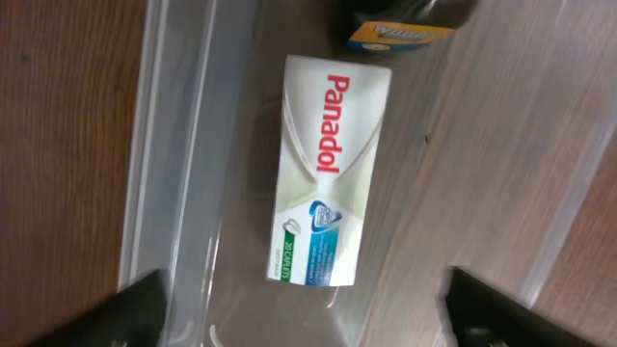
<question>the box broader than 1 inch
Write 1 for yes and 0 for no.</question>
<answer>1</answer>
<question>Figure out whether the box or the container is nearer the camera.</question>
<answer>the box</answer>
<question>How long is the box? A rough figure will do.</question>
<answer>5 inches</answer>
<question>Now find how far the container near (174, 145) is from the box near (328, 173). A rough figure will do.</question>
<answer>4 inches</answer>
